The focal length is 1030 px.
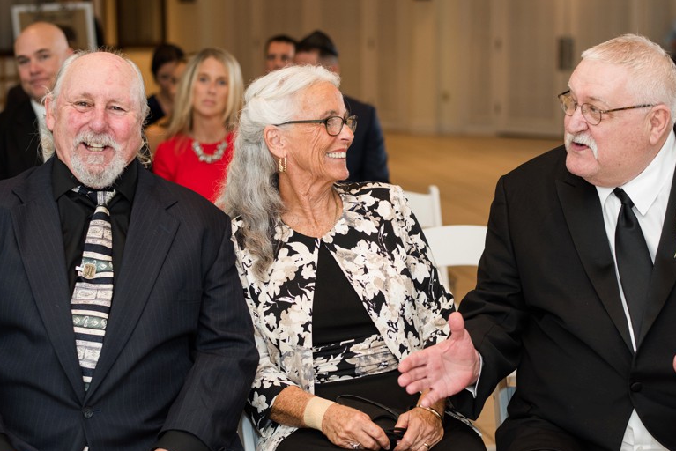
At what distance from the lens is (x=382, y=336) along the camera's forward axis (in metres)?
2.88

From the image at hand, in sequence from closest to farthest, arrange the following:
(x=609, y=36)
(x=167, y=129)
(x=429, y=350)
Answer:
(x=429, y=350) < (x=167, y=129) < (x=609, y=36)

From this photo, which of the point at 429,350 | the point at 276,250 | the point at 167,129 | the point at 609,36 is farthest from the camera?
the point at 609,36

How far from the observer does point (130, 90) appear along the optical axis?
2.75 meters

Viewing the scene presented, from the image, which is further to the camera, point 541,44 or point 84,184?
point 541,44

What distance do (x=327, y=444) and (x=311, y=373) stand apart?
0.27 m

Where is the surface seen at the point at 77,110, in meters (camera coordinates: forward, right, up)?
(2.71, -0.68, 0.30)

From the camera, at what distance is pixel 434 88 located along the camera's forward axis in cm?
1732

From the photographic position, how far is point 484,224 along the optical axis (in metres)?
8.86

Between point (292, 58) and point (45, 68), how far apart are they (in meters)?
2.23

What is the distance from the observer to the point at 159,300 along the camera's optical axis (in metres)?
2.57

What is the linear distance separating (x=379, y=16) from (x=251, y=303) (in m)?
15.2

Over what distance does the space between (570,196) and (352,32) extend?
1553 centimetres

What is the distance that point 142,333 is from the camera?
254cm

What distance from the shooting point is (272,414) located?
108 inches

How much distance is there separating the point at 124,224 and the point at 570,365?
1211 mm

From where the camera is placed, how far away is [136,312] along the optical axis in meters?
2.53

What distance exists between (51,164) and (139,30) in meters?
15.7

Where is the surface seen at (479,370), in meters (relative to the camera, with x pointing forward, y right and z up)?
(2.61, 0.36, -0.37)

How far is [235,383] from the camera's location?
2.60 metres

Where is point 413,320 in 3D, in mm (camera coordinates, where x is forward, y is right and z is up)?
(2954, 217, -271)

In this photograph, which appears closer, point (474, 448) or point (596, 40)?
point (474, 448)

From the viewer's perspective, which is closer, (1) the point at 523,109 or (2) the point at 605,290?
(2) the point at 605,290
